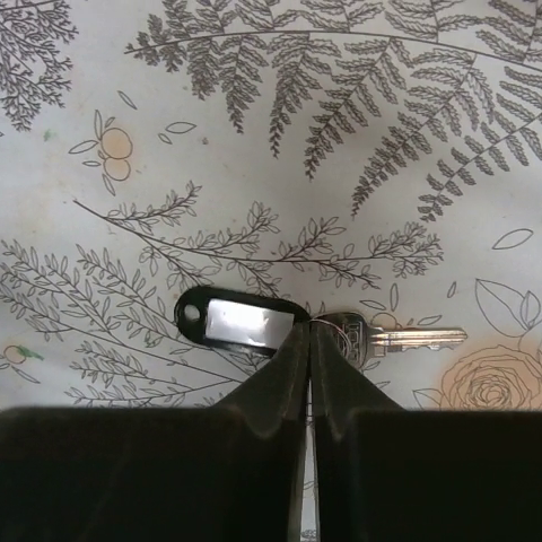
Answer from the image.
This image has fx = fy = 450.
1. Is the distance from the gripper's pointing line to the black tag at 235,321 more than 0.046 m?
Nope
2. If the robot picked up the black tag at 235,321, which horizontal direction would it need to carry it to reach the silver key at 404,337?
Right
